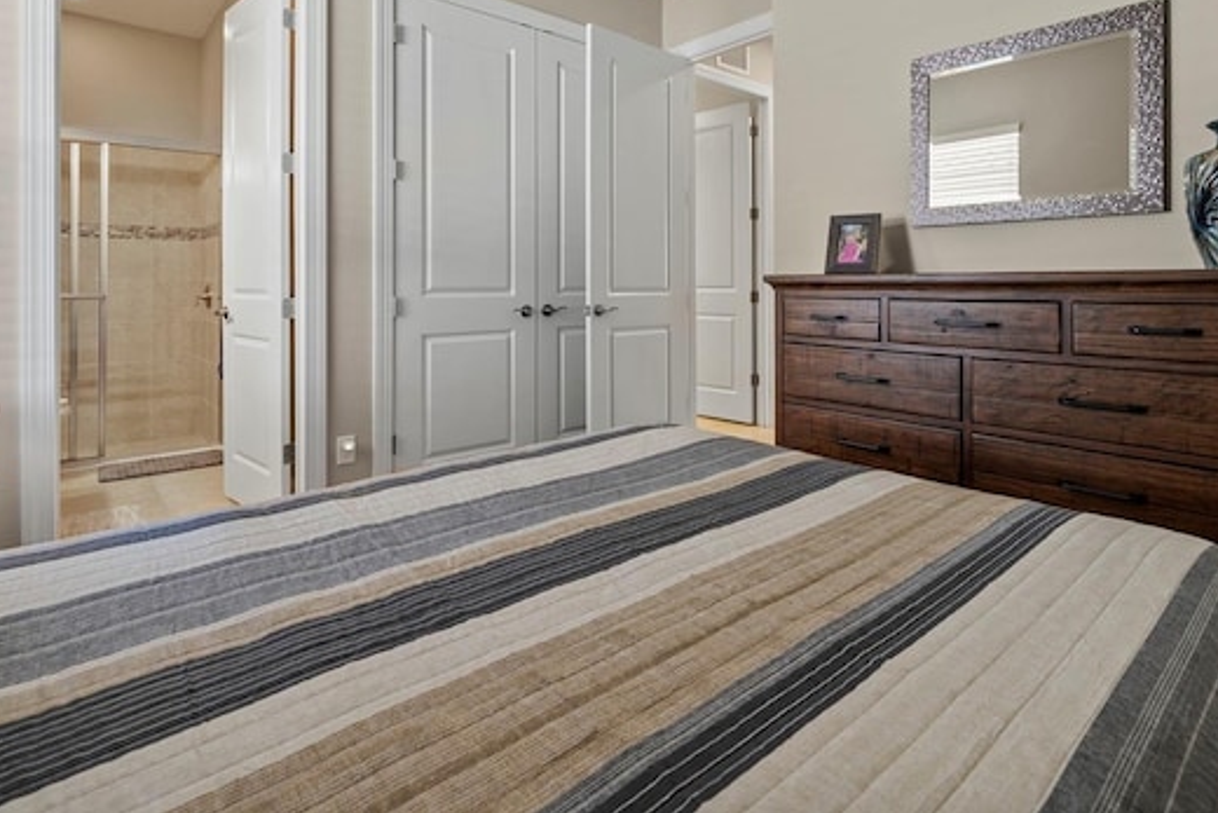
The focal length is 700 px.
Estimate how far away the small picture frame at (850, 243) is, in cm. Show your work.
Edges: (853, 214), (853, 274)
Physical size: about 23.1 cm
Apparent size = 274 - 214 = 60 px
Depth = focal length * physical size / apparent size = 700 * 23.1 / 60 = 269.5 cm
